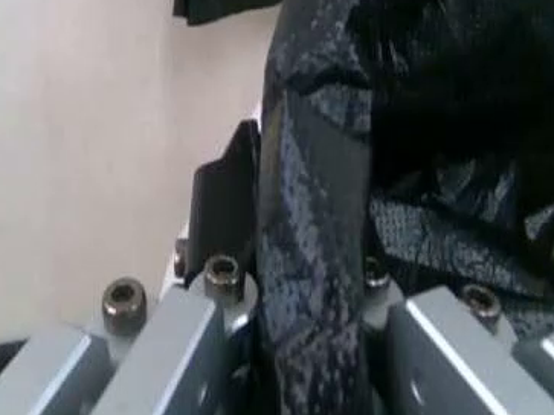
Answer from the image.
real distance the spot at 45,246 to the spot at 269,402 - 41.1 centimeters
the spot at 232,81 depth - 41.7 centimeters
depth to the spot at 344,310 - 8.7 centimeters
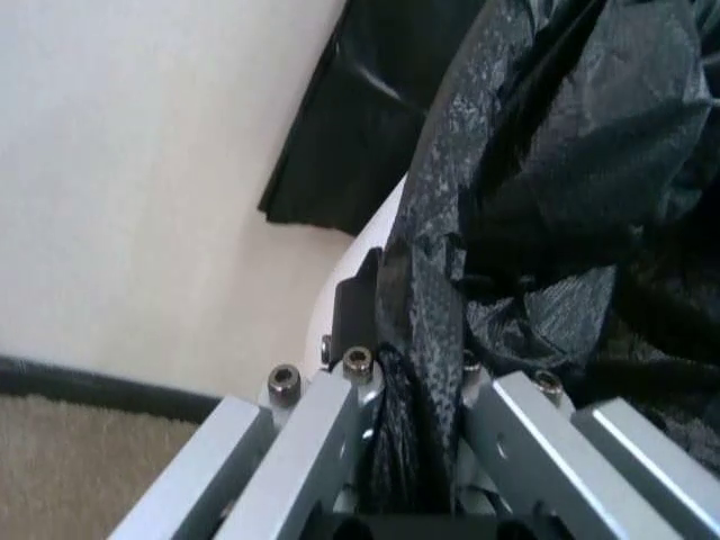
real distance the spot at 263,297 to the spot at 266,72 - 21.3 centimeters
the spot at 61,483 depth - 43.0 centimeters
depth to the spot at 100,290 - 39.9 centimeters
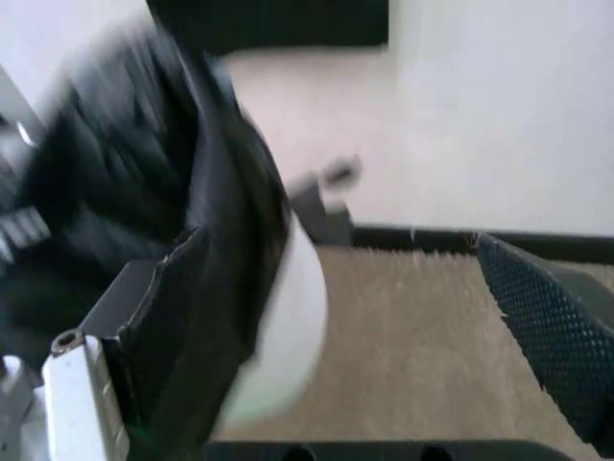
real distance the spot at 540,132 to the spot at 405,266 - 28.8 centimeters
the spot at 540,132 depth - 44.3 centimeters
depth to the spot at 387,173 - 55.3 centimeters
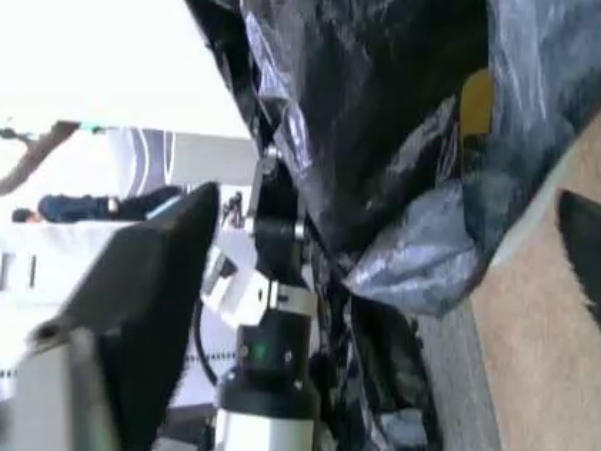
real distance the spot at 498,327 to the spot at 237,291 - 59.2 centimeters
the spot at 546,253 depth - 67.2 centimeters
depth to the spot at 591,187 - 60.0 centimeters
